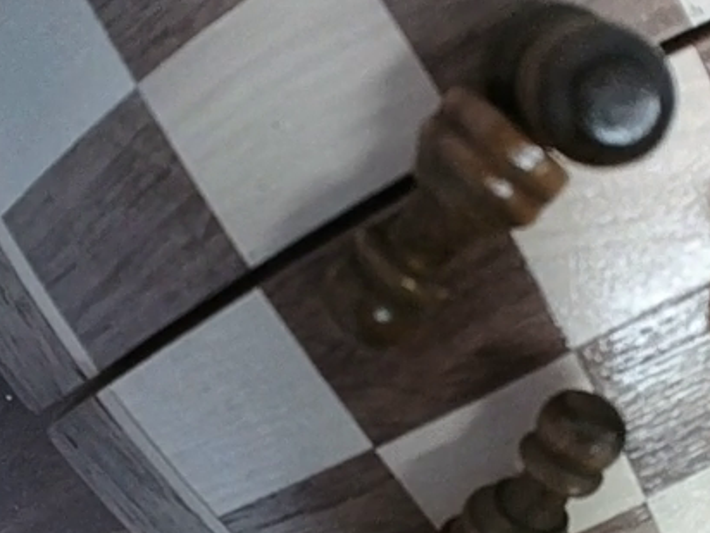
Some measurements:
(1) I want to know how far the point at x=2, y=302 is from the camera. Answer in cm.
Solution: It's roughly 8.1 cm from the lens.
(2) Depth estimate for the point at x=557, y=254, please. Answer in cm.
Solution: 6.7 cm.
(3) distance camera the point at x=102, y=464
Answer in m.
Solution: The depth is 0.087 m.
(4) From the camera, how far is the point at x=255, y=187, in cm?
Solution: Approximately 7.0 cm.
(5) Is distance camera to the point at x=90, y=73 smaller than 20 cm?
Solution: Yes.
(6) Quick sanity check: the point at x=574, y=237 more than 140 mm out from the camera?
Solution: No.
